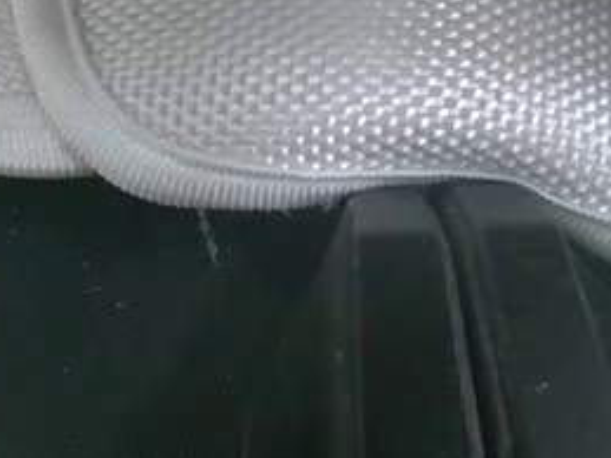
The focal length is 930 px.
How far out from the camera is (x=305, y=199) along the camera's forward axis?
0.085m

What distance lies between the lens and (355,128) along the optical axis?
0.082 metres

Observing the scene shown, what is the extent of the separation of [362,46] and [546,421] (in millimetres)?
41

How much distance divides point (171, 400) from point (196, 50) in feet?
0.111

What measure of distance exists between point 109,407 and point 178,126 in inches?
1.12

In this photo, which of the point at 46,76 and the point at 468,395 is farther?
the point at 46,76

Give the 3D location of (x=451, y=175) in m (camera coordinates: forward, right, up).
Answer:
(0.081, 0.013, 0.005)

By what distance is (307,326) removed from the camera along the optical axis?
66mm

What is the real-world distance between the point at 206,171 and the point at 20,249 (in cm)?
2.7

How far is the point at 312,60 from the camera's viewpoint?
8.6 cm

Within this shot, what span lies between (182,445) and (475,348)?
0.038 metres

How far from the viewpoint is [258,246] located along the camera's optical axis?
0.092 metres

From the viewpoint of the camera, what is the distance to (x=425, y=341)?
6.2cm

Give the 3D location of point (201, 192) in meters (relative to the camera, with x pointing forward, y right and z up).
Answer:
(0.087, -0.010, 0.004)

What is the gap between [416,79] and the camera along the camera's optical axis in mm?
83

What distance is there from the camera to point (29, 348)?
9.7 centimetres

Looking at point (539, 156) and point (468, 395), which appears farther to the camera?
point (539, 156)

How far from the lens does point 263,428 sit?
6.3 centimetres

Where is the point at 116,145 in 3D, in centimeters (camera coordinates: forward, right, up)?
(9.0, -1.8, 0.8)
